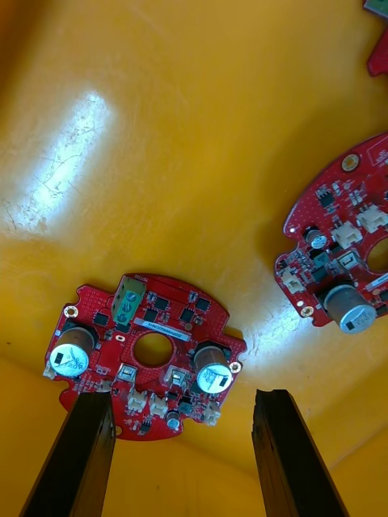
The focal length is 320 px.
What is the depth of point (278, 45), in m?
0.111
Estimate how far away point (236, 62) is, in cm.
11.3
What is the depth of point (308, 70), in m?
0.115
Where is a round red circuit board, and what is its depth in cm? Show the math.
Position in the image: (174, 310)
Endpoints: (59, 317), (227, 394)
Size in pixels = √((227 − 59)² + (394 − 317)²) = 185 px
Physical size ≈ 9.3 cm
Depth = focal length × physical size ÷ size in pixels = 320 × 9.3 ÷ 185 = 16.1 cm
